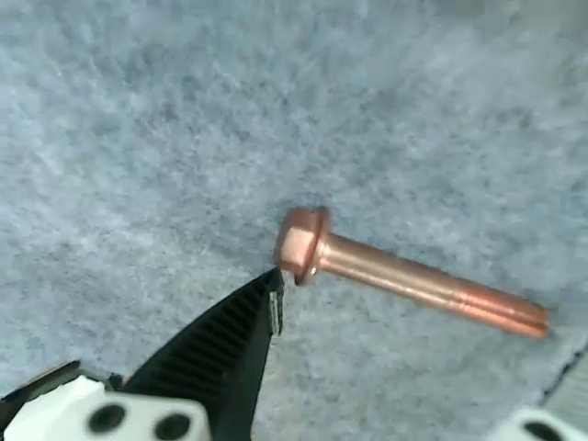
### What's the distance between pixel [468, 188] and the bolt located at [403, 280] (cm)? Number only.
2.9

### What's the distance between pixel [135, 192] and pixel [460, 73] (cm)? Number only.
8.5

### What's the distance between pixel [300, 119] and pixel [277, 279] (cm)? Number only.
4.7

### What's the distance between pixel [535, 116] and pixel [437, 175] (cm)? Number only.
2.2

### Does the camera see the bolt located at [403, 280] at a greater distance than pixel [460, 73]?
yes

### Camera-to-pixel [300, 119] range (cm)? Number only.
9.5

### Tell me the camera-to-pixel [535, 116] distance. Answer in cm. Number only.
8.6

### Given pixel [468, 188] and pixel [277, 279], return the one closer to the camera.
pixel [468, 188]

